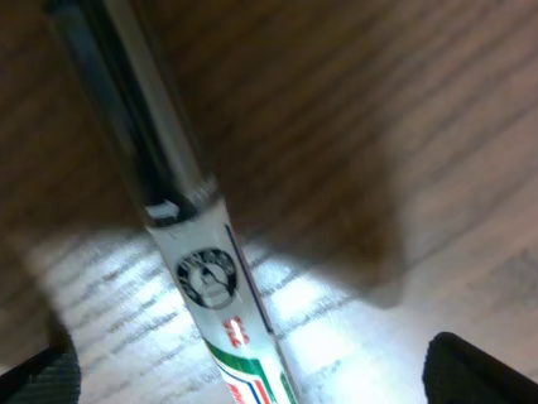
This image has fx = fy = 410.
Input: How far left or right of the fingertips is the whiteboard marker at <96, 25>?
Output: 0.8 in left.
